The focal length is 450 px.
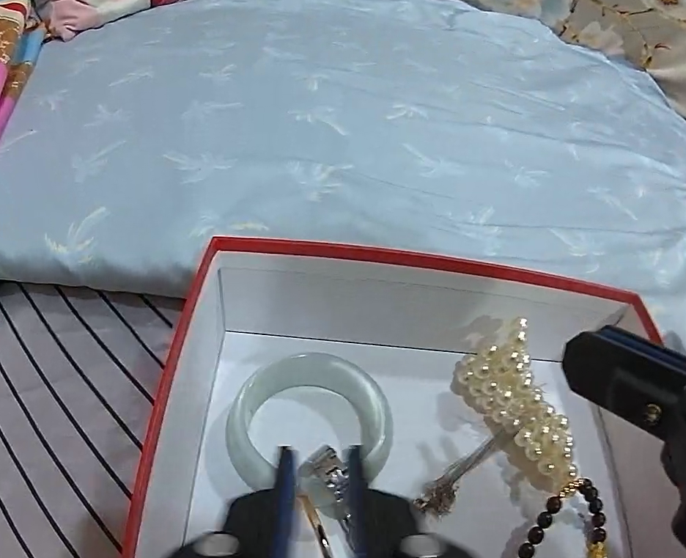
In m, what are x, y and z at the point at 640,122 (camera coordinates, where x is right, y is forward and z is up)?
(0.505, 0.618, 0.286)

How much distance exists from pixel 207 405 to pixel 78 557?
0.094m

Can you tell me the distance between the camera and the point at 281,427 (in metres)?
0.201

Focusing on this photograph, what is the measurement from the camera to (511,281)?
8.32 inches

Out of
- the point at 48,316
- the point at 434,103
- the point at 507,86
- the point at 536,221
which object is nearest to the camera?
the point at 48,316

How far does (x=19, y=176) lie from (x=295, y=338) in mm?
230

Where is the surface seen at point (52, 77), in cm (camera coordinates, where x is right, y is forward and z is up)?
(-31.3, 38.9, 23.7)

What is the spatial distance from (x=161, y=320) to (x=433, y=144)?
9.68 inches

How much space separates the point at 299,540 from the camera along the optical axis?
0.164 meters

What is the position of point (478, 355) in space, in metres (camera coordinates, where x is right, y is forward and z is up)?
(0.069, 0.219, -0.038)

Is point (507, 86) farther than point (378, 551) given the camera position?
Yes

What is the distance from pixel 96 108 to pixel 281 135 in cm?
17.3

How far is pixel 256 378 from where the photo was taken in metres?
0.193

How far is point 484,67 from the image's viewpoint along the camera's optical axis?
57.8 cm

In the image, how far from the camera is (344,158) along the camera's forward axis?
30.8 cm

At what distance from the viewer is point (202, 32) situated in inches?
20.03

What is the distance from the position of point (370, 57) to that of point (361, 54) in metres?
0.012

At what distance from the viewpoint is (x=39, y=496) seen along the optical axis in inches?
5.95

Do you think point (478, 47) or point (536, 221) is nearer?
point (536, 221)

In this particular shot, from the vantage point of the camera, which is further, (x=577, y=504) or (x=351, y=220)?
(x=351, y=220)

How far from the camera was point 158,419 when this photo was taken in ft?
0.438

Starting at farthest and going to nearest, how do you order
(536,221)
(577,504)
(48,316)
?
(536,221) → (48,316) → (577,504)

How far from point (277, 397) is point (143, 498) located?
0.333 ft
